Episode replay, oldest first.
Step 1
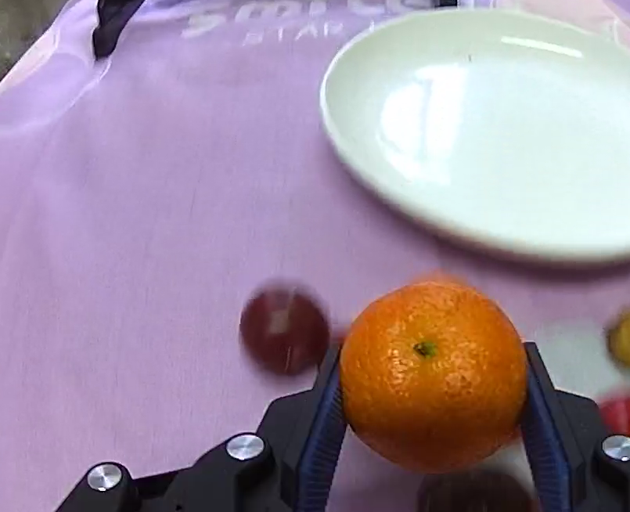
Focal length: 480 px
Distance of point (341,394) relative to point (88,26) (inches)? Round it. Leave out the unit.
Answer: 20
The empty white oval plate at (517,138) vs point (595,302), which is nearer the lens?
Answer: point (595,302)
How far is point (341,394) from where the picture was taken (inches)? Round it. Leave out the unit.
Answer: 4
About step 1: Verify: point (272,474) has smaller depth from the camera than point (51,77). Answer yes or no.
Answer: Yes.
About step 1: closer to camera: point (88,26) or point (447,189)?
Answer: point (447,189)
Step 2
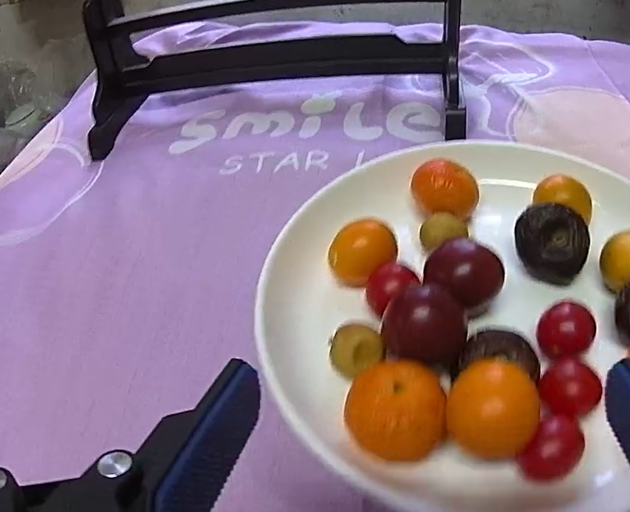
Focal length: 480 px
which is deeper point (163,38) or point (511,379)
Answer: point (163,38)
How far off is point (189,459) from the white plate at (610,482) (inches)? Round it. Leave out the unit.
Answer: 7
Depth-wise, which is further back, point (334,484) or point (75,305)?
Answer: point (75,305)
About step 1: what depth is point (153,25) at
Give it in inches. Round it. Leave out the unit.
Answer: 17
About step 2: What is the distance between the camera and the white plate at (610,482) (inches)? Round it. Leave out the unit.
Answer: 6
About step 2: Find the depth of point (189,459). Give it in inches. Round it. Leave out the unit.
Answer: 3
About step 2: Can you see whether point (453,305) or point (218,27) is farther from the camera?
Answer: point (218,27)
